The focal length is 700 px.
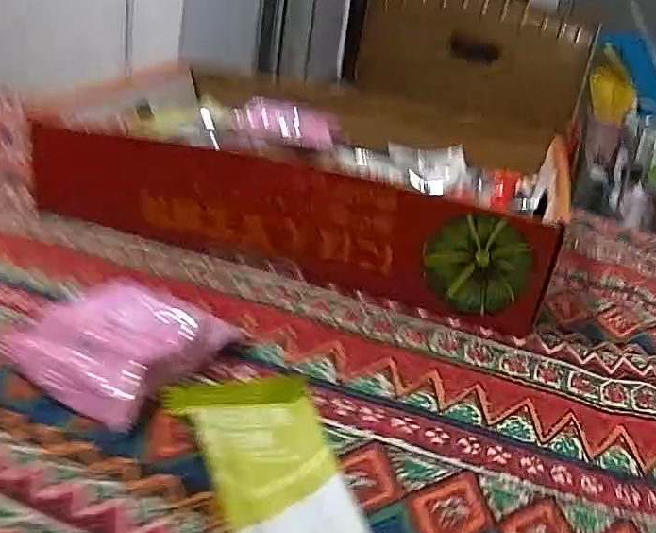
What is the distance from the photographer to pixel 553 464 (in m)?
0.275

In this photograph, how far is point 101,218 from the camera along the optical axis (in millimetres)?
413

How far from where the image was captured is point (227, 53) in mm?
3190

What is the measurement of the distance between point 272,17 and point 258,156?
3.493 meters

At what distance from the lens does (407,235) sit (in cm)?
36.1

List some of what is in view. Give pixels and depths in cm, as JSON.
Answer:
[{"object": "patterned red tablecloth", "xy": [630, 455], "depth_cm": 28.6}]

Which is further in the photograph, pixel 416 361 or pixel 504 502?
pixel 416 361

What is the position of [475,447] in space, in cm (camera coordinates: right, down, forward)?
(6.1, 7.3, 27.7)

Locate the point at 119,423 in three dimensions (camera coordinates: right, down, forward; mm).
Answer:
(-79, 58, 253)

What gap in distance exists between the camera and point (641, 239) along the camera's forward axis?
55.9 centimetres

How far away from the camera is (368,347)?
336 mm

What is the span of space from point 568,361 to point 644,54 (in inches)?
89.99

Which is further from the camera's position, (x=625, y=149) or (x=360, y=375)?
(x=625, y=149)

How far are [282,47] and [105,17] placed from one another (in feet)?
4.334

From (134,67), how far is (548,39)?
2.134 m

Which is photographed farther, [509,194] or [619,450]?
[509,194]

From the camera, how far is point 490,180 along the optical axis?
465mm

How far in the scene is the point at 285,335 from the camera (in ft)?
1.101
